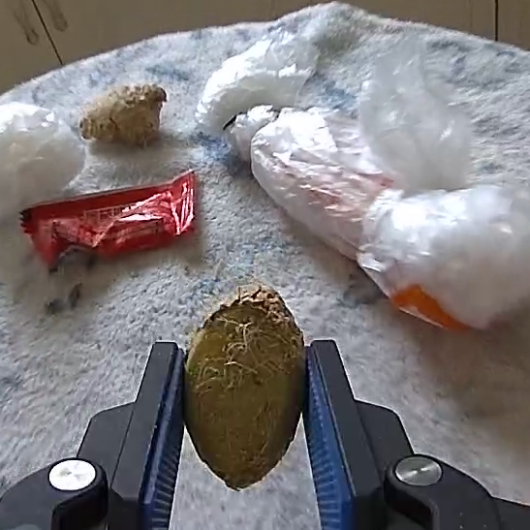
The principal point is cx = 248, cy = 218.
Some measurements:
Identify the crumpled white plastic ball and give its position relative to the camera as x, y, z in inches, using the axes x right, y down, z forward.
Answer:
[-3.6, -0.7, 9.3]
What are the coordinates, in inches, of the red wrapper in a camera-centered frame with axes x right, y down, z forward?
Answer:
[-1.9, 0.2, 9.3]
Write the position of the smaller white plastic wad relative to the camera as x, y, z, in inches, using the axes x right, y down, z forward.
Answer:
[0.2, -2.3, 9.9]
